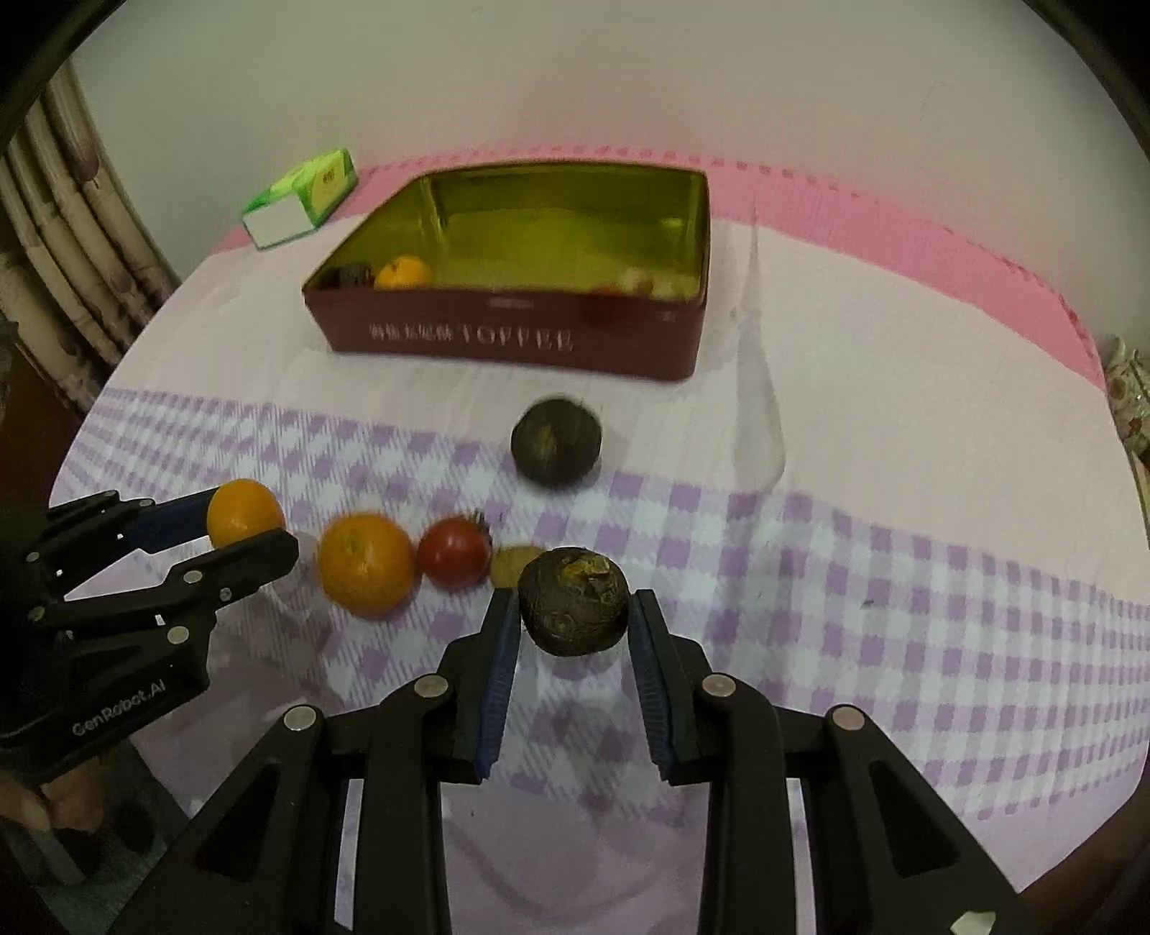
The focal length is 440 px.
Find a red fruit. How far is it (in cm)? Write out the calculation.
Position in the image: (453, 553)
Edges: (451, 516), (456, 588)
Apparent size = √((456 − 451)² + (588 − 516)²) = 72 px
Actual size ≈ 2.8 cm
Distance from the camera = focal length × actual size / apparent size = 440 × 2.8 / 72 = 17.1 cm
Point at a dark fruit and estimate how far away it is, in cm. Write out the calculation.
Position in the image: (573, 592)
Edges: (568, 547), (581, 654)
Apparent size = √((581 − 568)² + (654 − 547)²) = 108 px
Actual size ≈ 3.1 cm
Distance from the camera = focal length × actual size / apparent size = 440 × 3.1 / 108 = 12.6 cm
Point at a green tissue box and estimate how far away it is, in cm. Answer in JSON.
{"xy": [293, 206], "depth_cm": 34.0}
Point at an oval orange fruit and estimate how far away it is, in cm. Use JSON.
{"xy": [365, 557], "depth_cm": 15.4}
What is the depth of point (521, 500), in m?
0.194
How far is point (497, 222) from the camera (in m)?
0.316
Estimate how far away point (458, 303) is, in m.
0.201
